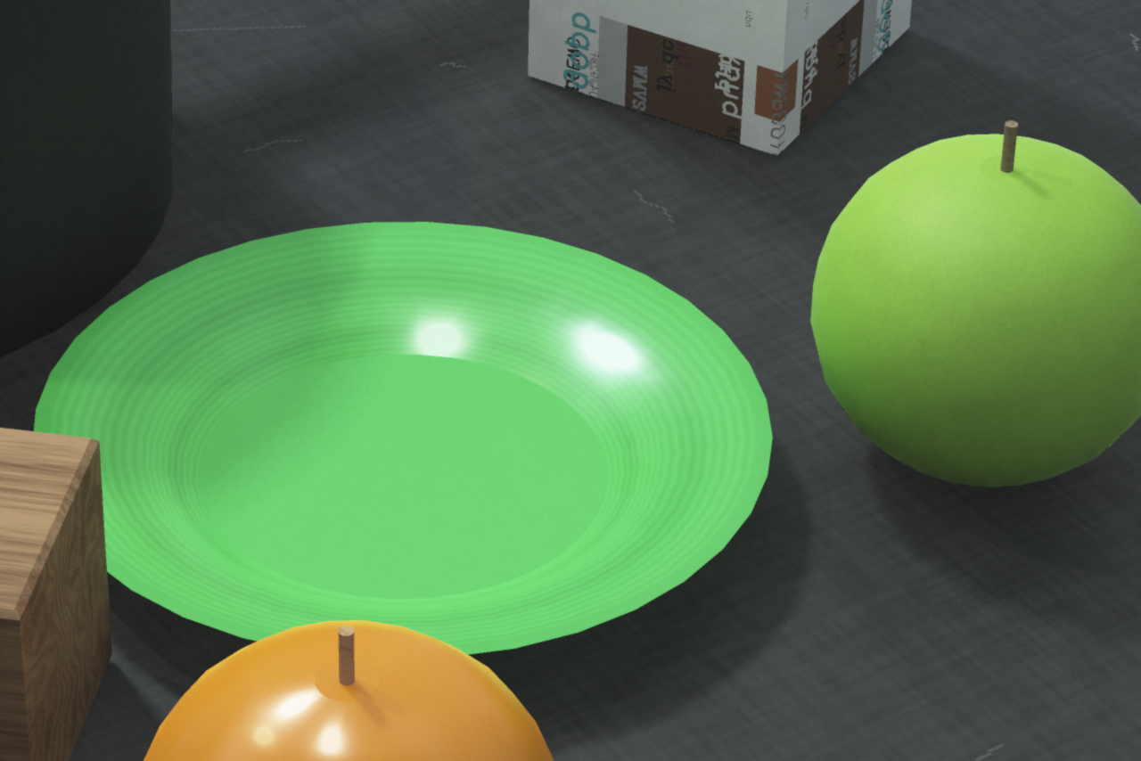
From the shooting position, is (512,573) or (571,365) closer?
(512,573)

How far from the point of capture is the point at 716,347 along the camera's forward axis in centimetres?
77.9

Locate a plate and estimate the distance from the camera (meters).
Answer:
(412, 434), 0.772 meters

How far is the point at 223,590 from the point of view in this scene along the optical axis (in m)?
0.72

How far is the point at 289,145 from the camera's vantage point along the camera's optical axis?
86.6cm

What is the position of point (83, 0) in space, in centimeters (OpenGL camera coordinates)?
(-9.7, 7.5, -76.9)

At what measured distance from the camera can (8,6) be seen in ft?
2.47

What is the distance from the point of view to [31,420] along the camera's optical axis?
2.558 ft

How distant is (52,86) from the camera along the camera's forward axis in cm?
77.2

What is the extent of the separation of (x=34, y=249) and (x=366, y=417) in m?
0.08

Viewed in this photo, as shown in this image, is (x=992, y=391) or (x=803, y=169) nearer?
(x=992, y=391)

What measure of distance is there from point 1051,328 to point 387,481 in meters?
0.13

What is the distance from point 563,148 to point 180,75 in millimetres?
92

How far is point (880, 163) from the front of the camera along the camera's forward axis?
866 mm

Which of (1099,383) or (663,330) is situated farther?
(663,330)

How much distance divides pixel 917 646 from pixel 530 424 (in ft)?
0.32

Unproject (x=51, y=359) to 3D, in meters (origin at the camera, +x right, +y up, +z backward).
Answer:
(-0.107, 0.004, -0.797)

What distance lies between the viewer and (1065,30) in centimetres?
91.6
